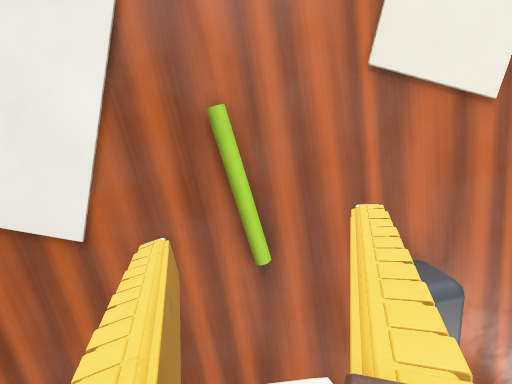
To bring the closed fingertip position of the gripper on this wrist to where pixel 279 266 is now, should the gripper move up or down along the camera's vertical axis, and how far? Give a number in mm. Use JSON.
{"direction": "down", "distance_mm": 40}

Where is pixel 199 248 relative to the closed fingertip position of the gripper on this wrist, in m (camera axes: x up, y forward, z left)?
(-0.019, 0.055, 0.056)

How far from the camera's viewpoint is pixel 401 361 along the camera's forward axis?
5.3 cm

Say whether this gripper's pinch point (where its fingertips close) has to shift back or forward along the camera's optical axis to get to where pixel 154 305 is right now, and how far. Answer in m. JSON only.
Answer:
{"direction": "back", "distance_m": 0.072}

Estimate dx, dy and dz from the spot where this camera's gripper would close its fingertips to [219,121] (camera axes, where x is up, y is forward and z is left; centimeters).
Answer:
(8.7, 2.0, 3.2)

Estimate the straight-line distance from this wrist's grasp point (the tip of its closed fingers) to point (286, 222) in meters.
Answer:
0.065

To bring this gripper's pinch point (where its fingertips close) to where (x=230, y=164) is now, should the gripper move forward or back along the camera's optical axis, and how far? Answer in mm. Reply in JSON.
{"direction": "forward", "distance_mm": 28}

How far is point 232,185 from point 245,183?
0.43 inches

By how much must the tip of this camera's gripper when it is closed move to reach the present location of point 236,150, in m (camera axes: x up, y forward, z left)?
(0.066, 0.029, 0.019)

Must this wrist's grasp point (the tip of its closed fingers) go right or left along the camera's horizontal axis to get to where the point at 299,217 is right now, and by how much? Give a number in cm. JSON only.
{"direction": "right", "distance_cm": 3.7}

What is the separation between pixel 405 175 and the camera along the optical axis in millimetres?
229

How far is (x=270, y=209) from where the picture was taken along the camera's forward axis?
0.221m

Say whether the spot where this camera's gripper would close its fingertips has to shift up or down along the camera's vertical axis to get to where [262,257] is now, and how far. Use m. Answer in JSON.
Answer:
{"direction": "down", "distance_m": 0.025}

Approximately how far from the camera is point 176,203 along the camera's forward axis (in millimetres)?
210

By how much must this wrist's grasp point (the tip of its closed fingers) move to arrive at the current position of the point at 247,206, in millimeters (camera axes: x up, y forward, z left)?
(21, 36, 11)

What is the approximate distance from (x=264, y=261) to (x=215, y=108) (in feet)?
0.444

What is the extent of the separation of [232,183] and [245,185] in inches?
0.43

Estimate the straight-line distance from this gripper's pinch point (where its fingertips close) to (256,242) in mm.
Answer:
46

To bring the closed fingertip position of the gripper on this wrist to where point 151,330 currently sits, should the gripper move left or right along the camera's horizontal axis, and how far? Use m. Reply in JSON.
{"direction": "left", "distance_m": 0.039}

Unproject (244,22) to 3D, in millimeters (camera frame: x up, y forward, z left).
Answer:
(133, 187, 9)
